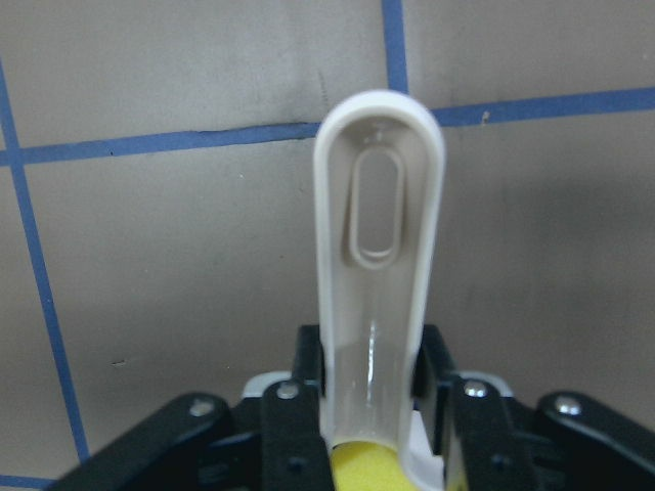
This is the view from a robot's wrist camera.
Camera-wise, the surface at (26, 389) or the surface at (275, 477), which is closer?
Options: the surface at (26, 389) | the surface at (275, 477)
the surface at (275, 477)
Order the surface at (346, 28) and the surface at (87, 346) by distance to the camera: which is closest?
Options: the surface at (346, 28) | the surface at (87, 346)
the surface at (346, 28)
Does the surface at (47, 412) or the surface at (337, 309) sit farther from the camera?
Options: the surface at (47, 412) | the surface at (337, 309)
the surface at (47, 412)
